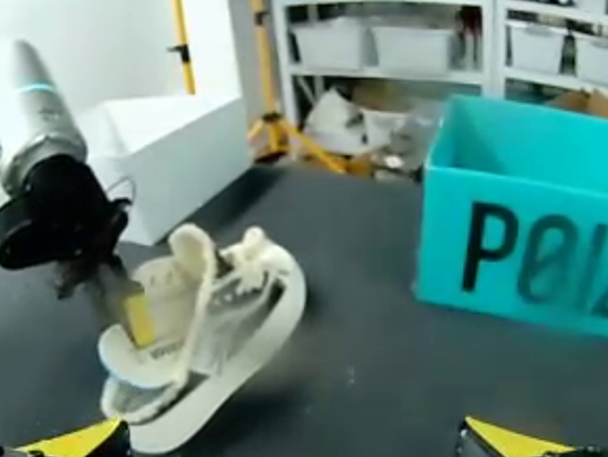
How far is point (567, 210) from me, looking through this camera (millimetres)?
344 mm.

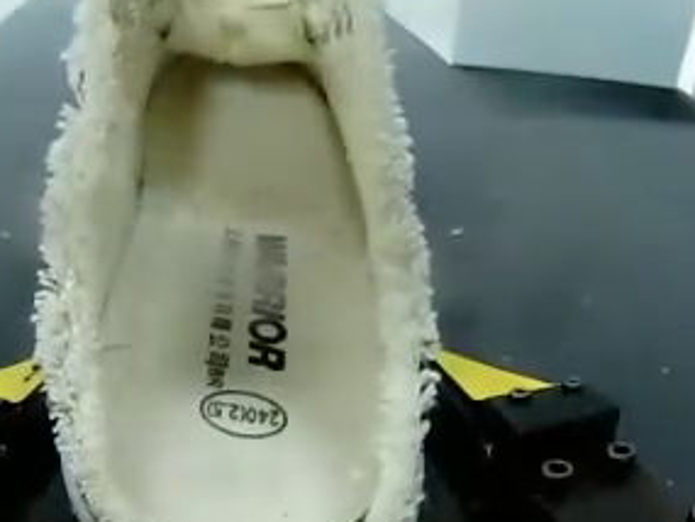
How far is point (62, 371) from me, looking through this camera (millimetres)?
75 mm.

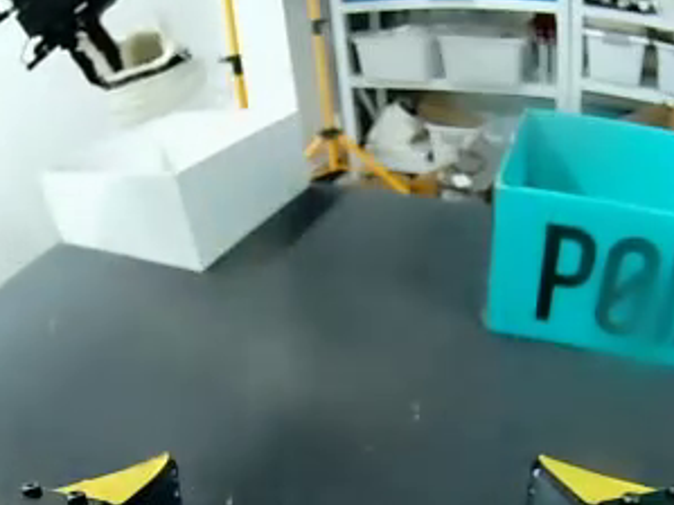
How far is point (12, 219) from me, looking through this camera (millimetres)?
1360 mm.

